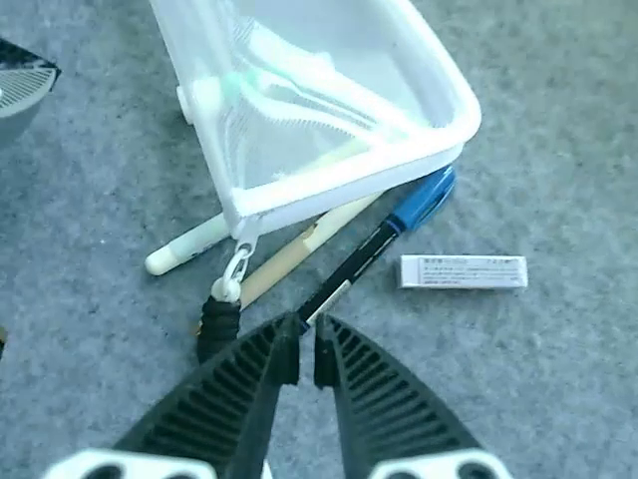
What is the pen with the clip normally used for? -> It is normally used for writing.
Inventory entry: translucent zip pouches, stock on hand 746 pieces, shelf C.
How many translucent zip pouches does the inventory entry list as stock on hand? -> 746 pieces
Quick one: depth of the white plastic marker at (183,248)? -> Roughly 21.3cm.
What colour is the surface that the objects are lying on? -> The surface is a mottled grey.
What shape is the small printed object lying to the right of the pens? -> It is a narrow rectangular block.
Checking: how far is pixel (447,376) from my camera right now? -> Depth: 21.3cm.
